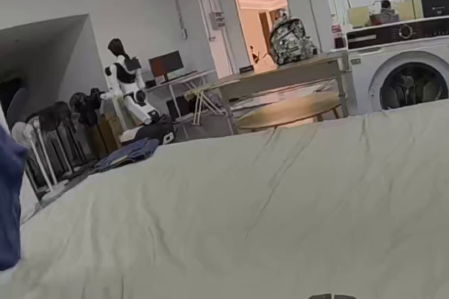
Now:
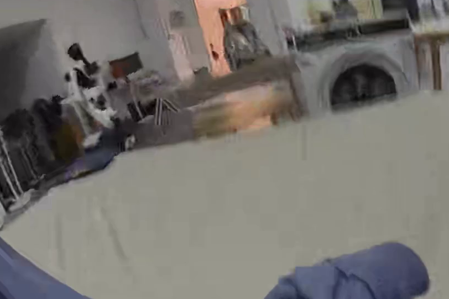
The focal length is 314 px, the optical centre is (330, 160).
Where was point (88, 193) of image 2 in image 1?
[127, 182]
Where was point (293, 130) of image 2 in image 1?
[352, 123]
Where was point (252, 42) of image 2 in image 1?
[301, 40]
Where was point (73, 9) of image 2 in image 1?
[115, 6]
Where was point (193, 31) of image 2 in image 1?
[234, 32]
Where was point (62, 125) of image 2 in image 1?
[100, 119]
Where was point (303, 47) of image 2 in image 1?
[352, 45]
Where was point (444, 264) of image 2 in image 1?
out of view
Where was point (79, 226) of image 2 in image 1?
[116, 212]
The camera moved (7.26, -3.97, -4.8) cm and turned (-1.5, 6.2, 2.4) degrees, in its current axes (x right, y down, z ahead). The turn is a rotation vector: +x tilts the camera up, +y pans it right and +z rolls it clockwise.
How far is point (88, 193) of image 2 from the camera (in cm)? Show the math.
Same point in image 1: (127, 182)
Lens distortion: too large to triangulate
Depth ≈ 87.0 cm
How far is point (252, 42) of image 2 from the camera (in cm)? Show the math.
Same point in image 1: (301, 40)
Lens distortion: too large to triangulate
Depth ≈ 173.3 cm
